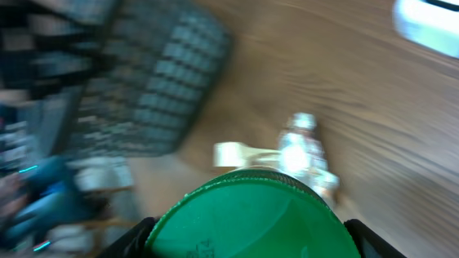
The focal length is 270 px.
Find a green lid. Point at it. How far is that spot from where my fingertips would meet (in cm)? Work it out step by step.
Where the fingertips would meet: at (258, 233), depth ≈ 9.5 cm
Green lid: at (251, 231), depth ≈ 7.3 cm
Ahead = object depth - fingertip depth = 7.3 - 9.5 = -2.2 cm
Right of the fingertips ≈ -0.2 cm
Down from the fingertips ≈ -0.8 cm
Straight-line distance = √(ahead² + right² + down²) = √((-2.2)² + (-0.2)² + (-0.8)²) = 2.3 cm
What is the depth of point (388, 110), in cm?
36.5
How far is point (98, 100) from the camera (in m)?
0.46
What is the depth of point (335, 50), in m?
0.44
